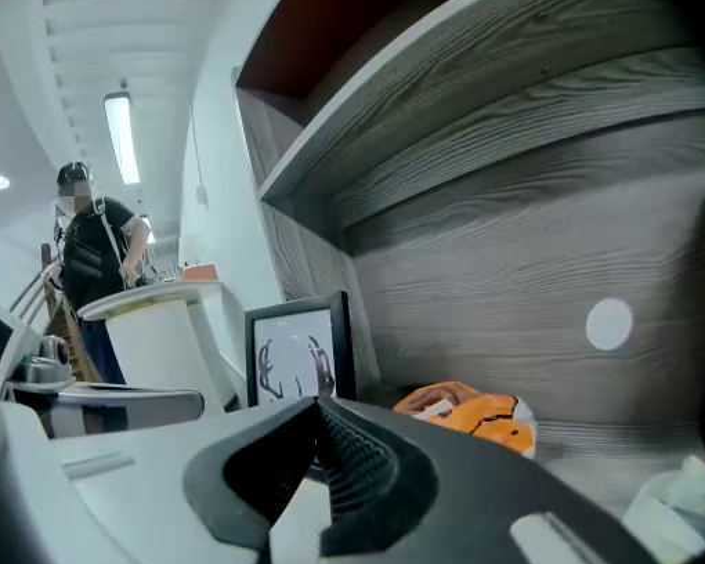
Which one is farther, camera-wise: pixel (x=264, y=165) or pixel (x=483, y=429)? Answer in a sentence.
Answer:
Pixel (x=264, y=165) is deeper.
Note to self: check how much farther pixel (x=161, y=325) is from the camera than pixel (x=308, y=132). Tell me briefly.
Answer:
0.312m.
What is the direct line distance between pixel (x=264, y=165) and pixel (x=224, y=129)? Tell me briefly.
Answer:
0.690m or so.
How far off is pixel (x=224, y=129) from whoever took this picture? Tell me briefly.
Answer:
Estimated at 0.631m.
